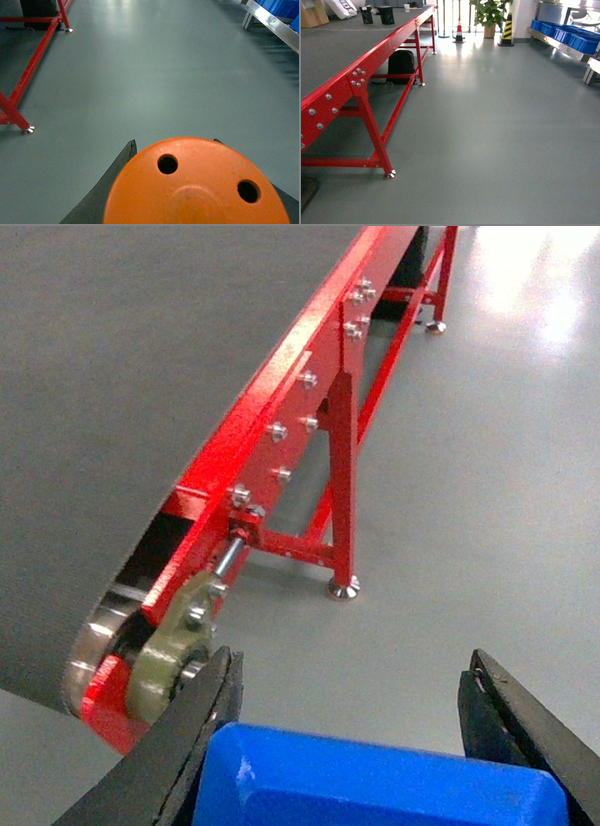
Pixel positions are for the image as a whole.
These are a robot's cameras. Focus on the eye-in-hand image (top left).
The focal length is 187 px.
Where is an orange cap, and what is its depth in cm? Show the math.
Position in the image: (196, 186)
Edges: (115, 180), (268, 180)
Apparent size = 268 - 115 = 153 px
Physical size ≈ 5.9 cm
Distance = focal length * physical size / apparent size = 187 * 5.9 / 153 = 7.2 cm
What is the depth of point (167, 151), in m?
0.075
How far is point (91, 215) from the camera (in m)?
0.066
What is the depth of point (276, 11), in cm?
173.3
